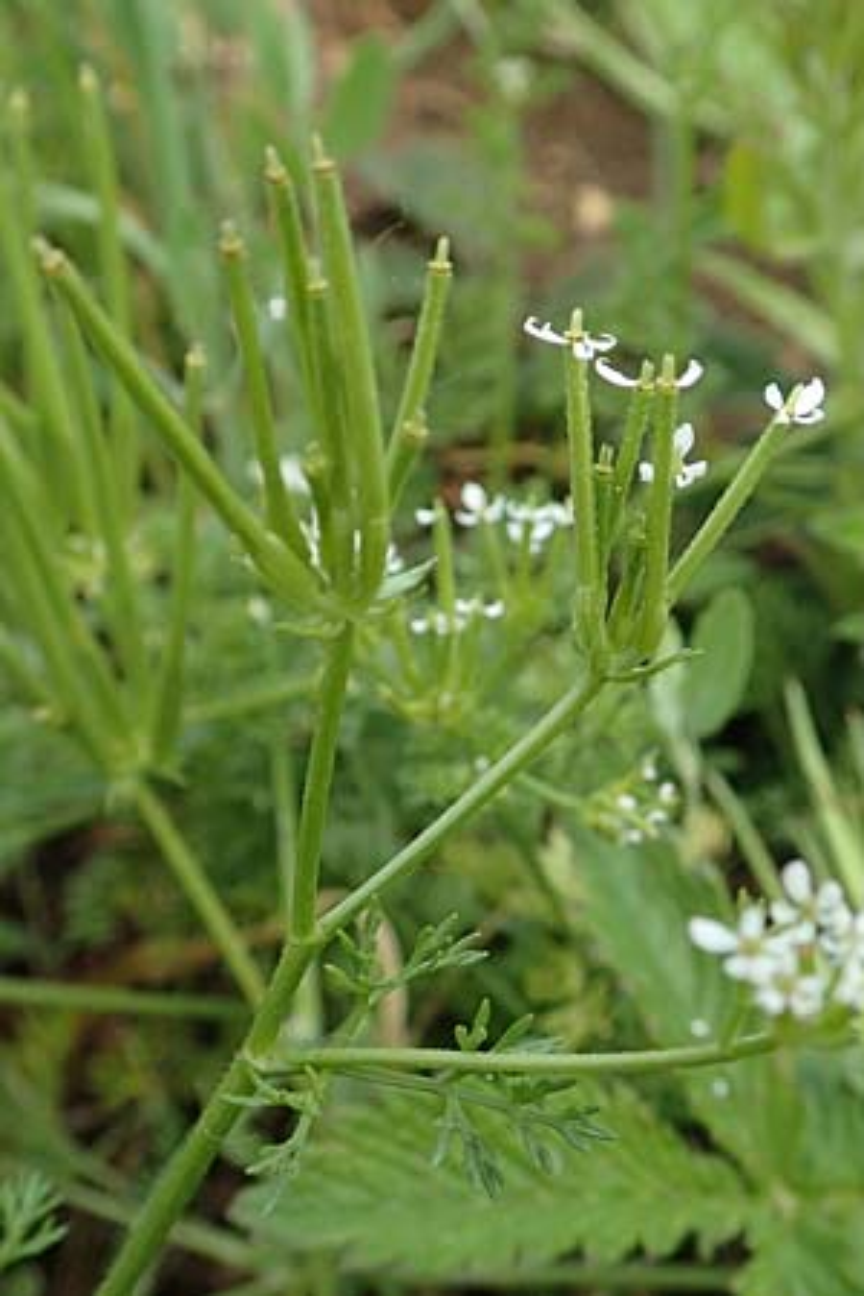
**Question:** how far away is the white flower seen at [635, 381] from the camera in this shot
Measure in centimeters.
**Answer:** 28.5

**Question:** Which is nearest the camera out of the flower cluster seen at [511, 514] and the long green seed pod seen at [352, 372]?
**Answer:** long green seed pod

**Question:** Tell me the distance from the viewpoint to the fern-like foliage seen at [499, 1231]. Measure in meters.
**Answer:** 0.362

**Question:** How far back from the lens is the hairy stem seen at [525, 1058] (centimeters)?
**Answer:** 28.6

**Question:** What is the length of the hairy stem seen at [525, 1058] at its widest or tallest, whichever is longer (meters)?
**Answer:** 0.043

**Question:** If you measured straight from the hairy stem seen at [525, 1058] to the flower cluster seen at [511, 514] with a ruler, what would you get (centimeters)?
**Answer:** 8.8

